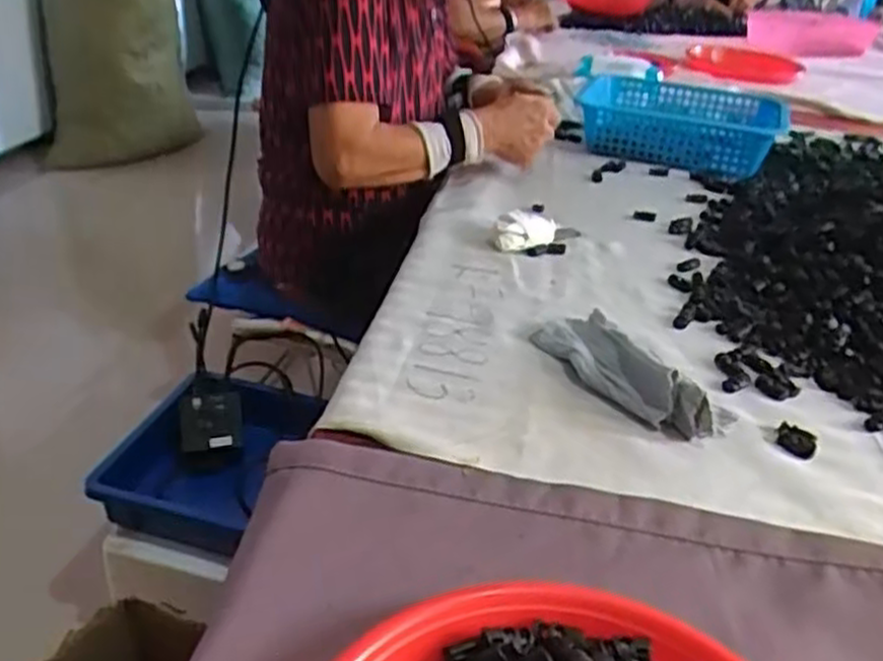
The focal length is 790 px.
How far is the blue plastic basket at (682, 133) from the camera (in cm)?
122.1
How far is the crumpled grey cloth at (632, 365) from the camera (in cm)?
64.8
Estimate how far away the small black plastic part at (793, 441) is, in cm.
60.0
